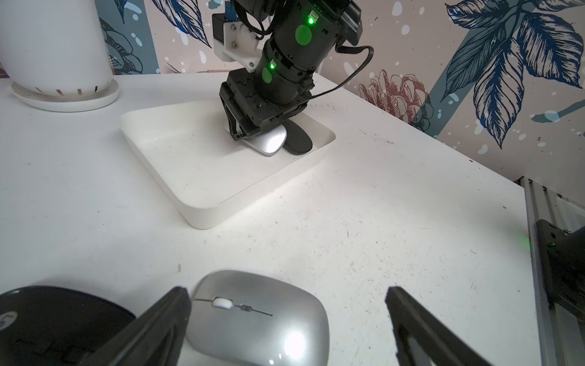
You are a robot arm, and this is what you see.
Along the gripper's pointing direction, the grey mouse at column 257, row 321 lies ahead of the fingertips by 1.1 in.
Measured sideways from the fingers, the position of the grey mouse at column 257, row 321 is 0.9 in left.
In the eye-in-hand camera, the up/down gap between the gripper's aim and the grey mouse at column 257, row 321 is 2.6 in down.
